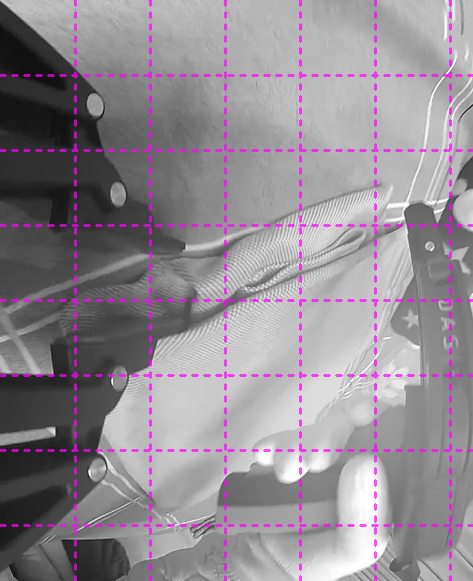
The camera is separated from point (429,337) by 0.090 meters.
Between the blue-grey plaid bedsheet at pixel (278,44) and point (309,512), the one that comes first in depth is the blue-grey plaid bedsheet at pixel (278,44).
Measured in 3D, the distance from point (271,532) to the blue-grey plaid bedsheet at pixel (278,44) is 0.221 meters.
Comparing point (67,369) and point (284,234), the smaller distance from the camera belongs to point (67,369).
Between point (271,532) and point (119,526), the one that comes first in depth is point (271,532).
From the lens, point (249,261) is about 0.135 meters away.
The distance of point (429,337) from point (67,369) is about 0.112 meters.
